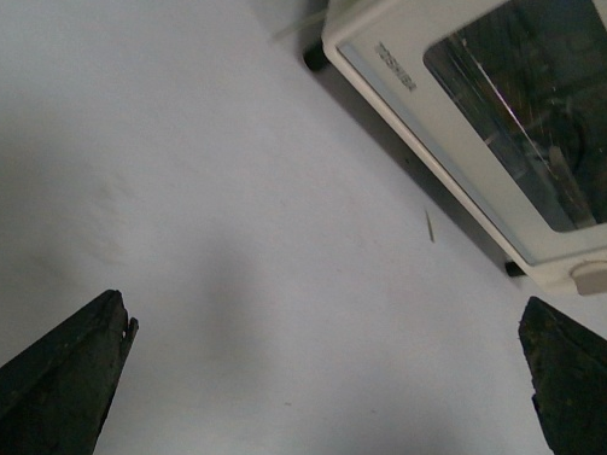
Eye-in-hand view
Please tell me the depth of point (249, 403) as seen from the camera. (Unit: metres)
0.199 m.
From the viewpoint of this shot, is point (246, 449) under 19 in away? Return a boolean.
True
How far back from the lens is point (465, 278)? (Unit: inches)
16.4 in.
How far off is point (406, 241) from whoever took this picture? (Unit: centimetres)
35.3 cm.
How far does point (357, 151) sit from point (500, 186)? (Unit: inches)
4.5 in.
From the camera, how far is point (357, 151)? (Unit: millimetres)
340 mm.
